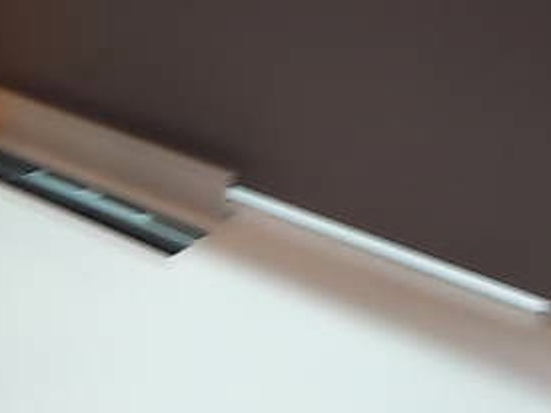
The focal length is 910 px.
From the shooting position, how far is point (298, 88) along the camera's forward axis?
84.5 cm

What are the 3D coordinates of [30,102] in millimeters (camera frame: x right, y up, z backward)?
(-278, 118, -1014)

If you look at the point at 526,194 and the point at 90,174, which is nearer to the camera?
the point at 526,194

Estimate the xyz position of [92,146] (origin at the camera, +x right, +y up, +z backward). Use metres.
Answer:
(-0.199, 0.065, -0.976)

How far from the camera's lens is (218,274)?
0.830 metres

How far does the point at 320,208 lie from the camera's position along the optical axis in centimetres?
89.1

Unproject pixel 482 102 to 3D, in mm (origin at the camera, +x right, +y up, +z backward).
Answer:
(168, 85, -759)

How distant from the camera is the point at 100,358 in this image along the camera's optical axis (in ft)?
2.308

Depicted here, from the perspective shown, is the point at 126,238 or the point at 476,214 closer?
the point at 476,214

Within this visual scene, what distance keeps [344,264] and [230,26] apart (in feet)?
0.820

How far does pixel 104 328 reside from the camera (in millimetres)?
739

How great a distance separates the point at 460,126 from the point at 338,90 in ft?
0.377

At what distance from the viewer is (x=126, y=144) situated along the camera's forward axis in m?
0.949

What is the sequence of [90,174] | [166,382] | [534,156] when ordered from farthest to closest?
[90,174]
[534,156]
[166,382]

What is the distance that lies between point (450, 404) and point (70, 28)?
0.555 metres

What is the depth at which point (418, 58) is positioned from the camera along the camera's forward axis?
30.37 inches

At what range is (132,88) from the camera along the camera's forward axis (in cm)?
95.2

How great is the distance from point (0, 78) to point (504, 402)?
2.213ft

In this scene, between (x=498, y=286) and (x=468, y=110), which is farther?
(x=498, y=286)

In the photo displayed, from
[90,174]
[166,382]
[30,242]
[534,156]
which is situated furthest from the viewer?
[90,174]

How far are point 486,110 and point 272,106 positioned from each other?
0.676 ft

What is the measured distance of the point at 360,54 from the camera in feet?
2.618

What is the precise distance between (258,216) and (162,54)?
19.2cm
